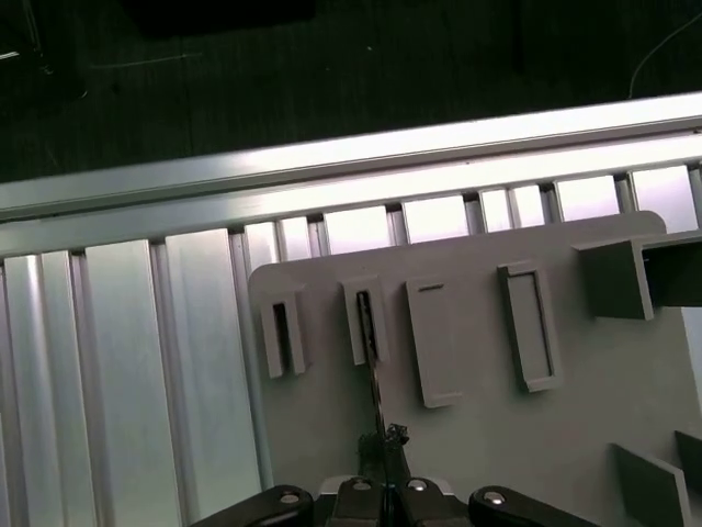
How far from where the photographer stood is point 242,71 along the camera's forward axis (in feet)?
3.441

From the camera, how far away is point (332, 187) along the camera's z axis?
0.718ft

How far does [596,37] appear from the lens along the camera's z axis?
108.9cm

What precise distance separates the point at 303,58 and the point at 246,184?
37.89 inches

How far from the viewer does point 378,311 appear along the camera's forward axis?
18.6cm

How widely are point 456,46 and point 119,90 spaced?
2.733ft

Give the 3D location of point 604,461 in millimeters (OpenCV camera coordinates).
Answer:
(123, 92, 207)

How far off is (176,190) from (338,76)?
94.5cm

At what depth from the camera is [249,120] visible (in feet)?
3.413

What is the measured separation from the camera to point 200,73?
41.18 inches

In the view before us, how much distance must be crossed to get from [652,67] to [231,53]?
41.46 inches

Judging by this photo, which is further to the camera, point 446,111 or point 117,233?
point 446,111

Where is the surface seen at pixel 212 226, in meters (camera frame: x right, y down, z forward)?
(-0.068, -0.021, 0.216)

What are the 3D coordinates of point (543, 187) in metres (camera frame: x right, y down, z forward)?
(0.100, -0.042, 0.223)

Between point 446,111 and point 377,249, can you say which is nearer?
point 377,249

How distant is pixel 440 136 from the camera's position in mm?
220

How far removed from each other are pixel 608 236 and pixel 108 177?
25.0 cm

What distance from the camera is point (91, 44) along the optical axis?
1.043 meters

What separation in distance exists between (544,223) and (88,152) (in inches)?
44.20

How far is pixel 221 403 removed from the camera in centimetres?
20.9
